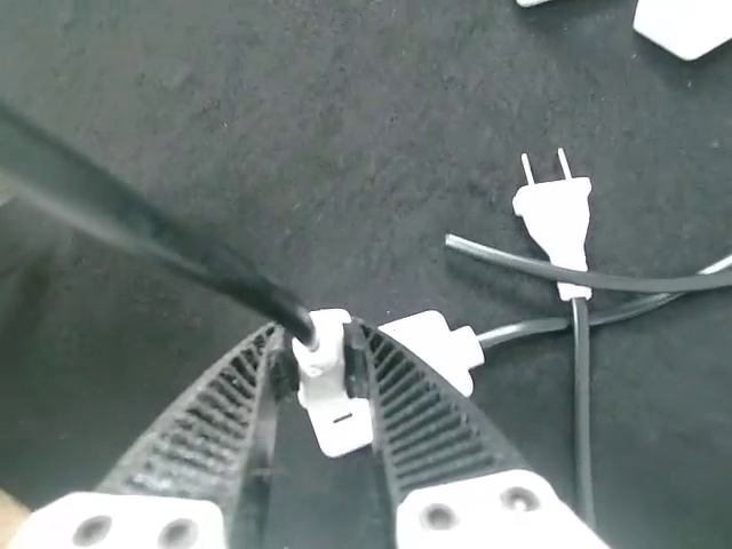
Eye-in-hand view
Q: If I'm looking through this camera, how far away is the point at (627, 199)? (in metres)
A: The point at (627, 199) sits about 0.181 m away.
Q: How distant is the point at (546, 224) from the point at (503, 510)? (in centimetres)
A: Straight line: 11.6 cm.
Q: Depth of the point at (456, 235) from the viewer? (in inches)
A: It's 7.3 in away.
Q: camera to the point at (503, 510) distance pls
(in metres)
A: Depth: 0.076 m.
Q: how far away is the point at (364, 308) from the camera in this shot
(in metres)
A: Approximately 0.181 m.
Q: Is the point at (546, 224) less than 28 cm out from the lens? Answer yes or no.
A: Yes
